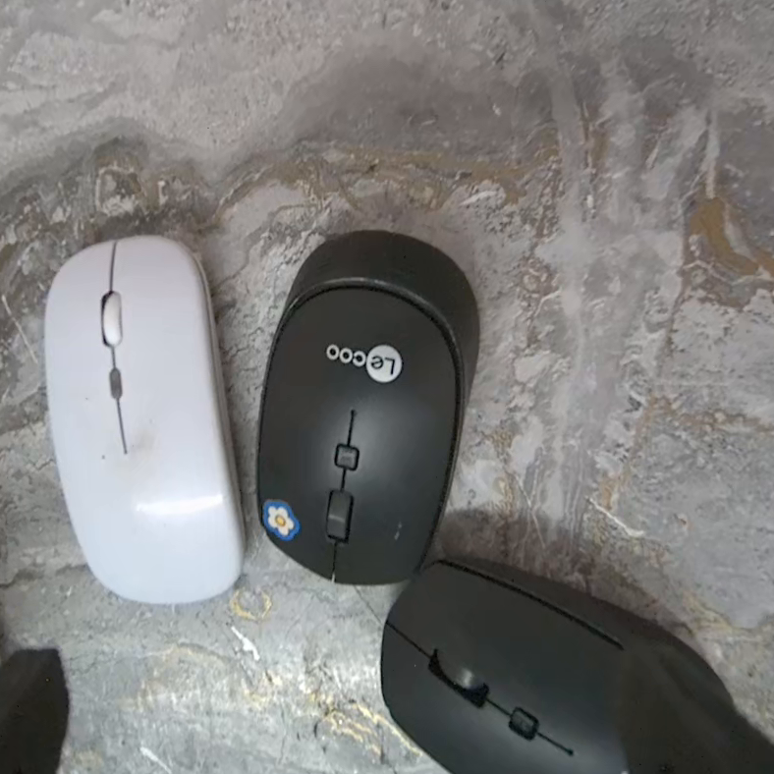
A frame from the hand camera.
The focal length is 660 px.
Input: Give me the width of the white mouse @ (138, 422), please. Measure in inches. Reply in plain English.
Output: Width-wise, the white mouse @ (138, 422) comes in at 2.2 in.
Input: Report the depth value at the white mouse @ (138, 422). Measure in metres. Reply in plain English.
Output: From the lens, the white mouse @ (138, 422) is about 0.199 m away.
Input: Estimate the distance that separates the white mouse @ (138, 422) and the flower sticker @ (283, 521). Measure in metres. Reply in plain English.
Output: The direct distance between the white mouse @ (138, 422) and the flower sticker @ (283, 521) works out to 0.052 m.
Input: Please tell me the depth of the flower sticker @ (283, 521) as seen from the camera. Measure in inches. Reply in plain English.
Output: From the viewpoint of this photo, the flower sticker @ (283, 521) is 7.9 in away.
